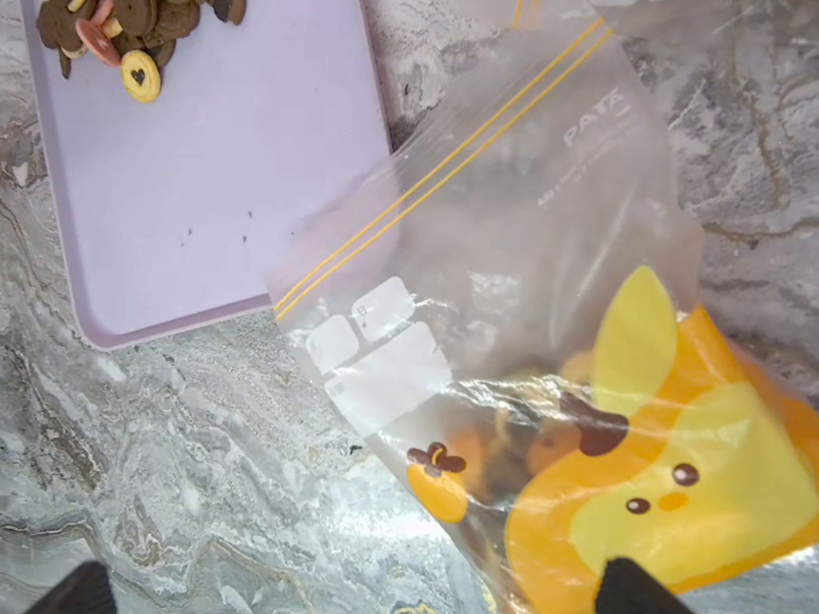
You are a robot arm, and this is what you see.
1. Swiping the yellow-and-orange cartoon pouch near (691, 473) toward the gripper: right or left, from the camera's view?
left
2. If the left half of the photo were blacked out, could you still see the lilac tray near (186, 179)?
no
